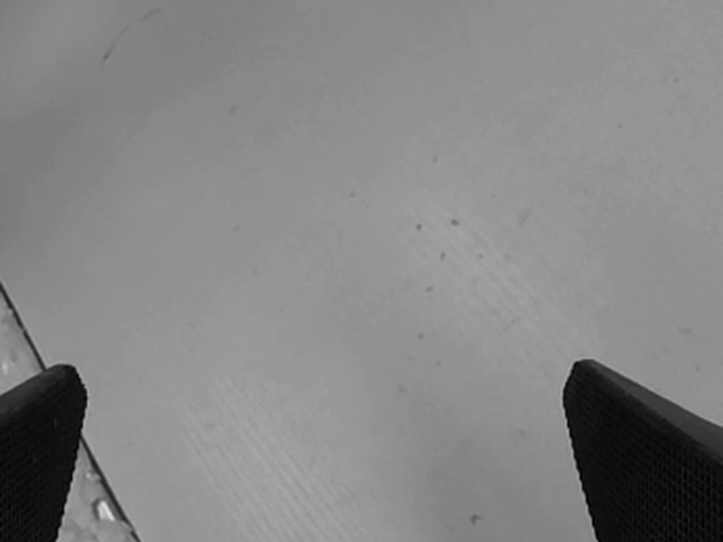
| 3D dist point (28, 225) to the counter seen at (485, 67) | 24.4 cm |
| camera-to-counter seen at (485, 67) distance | 37.8 cm |
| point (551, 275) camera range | 33.0 cm |
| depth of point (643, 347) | 30.9 cm |
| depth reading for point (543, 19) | 38.0 cm |
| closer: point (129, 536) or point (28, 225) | point (129, 536) |
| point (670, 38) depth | 35.7 cm |
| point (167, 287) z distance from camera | 37.9 cm |
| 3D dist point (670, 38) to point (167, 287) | 25.0 cm |
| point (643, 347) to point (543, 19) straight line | 16.3 cm |
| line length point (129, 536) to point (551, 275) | 20.3 cm |
